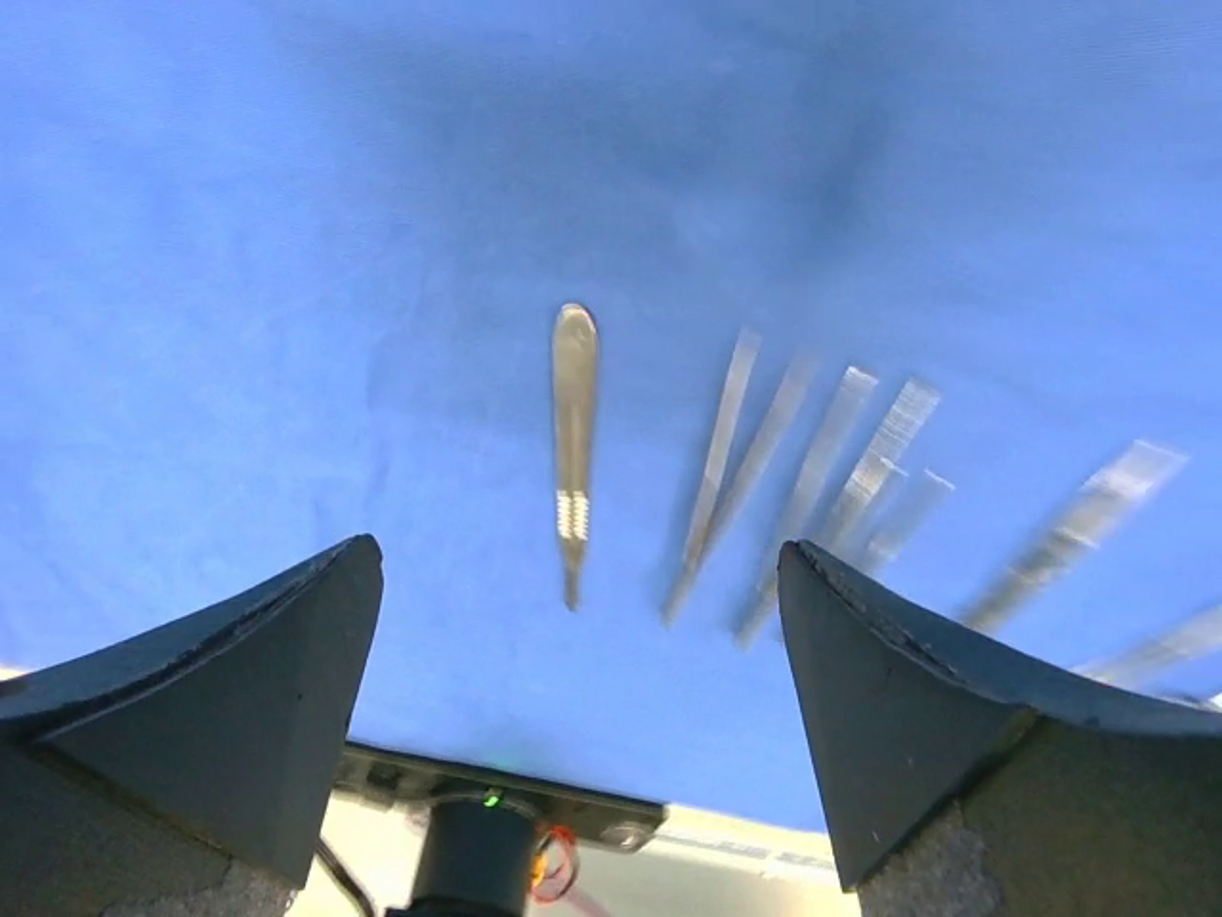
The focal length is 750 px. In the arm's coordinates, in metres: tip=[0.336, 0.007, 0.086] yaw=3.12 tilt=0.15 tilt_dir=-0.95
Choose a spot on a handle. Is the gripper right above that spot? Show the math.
Handle: at (573, 411)
Spot straight below the gripper: (619, 334)
Error right in the picture: about -0.013 m
Error up in the picture: about -0.028 m
Picture right, in the arm's axes = (cos(yaw), sin(yaw)) = (cos(3.12), sin(3.12)) = (-1.000, 0.022)
Picture up, in the arm's axes = (-sin(yaw), cos(yaw)) = (-0.022, -1.000)
Move = error right * picture right + error up * picture up = -0.013 * (-1.000, 0.022) + (-0.028) * (-0.022, -1.000) = (0.014, 0.028) m
New position = tip + move = (0.336, 0.007) + (0.014, 0.028) = (0.350, 0.035) m
Length of the move = sqrt(0.014^2 + 0.028^2) = 0.031 m
Lined up (within 0.02 m)? 0.031 >= 0.02, so no
